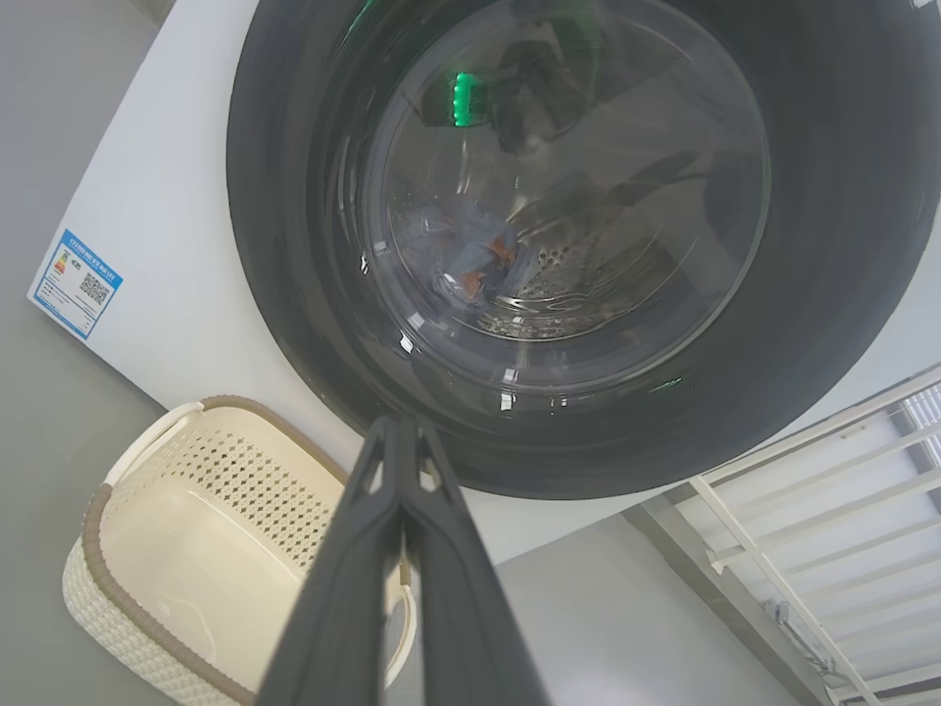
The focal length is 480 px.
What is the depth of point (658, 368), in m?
0.395
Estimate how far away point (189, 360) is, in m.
0.499
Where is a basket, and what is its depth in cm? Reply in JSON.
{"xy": [213, 506], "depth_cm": 55.2}
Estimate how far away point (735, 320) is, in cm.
36.1
